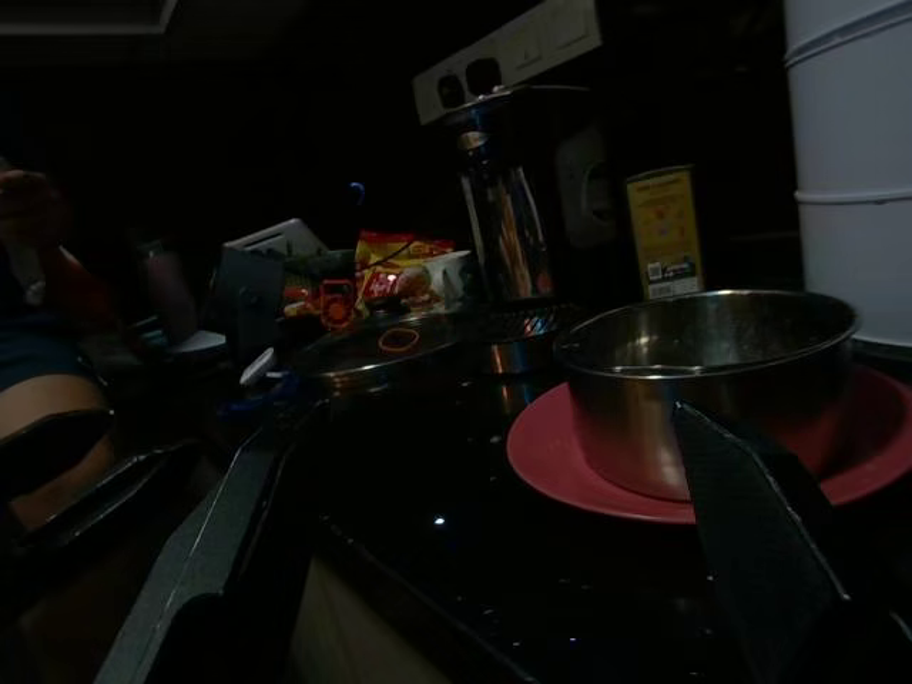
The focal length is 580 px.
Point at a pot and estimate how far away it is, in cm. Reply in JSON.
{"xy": [795, 364], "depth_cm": 23.7}
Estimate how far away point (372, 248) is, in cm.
92.5
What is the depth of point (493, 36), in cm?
83.0
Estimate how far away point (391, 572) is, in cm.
28.1
